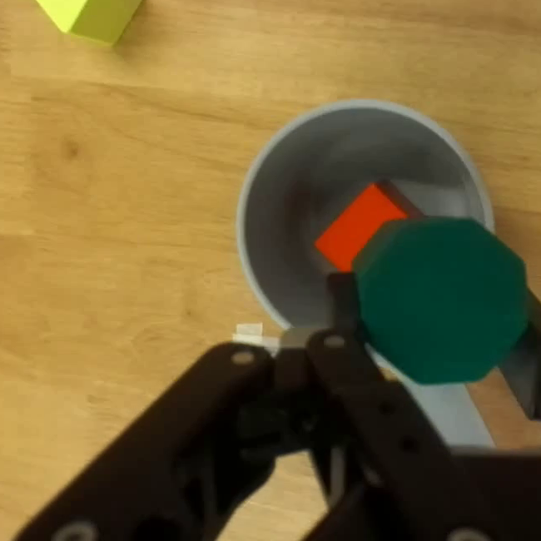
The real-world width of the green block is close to 4 cm.
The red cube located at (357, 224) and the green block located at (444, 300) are 8 cm apart.
